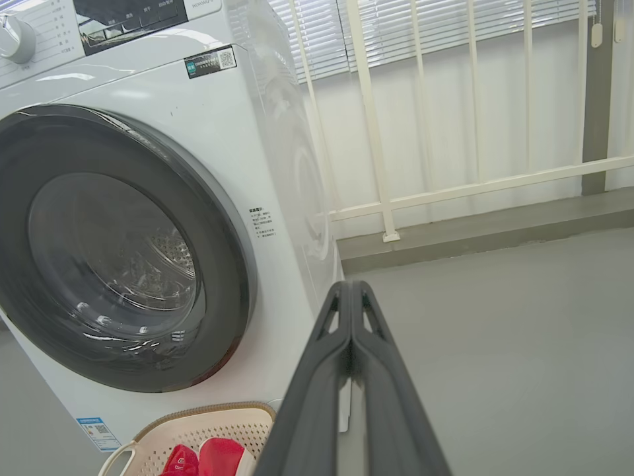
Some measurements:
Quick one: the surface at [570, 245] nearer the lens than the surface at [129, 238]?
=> No.
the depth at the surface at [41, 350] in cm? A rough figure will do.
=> The surface at [41, 350] sits about 62cm away.
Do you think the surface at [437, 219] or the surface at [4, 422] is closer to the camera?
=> The surface at [4, 422] is in front.
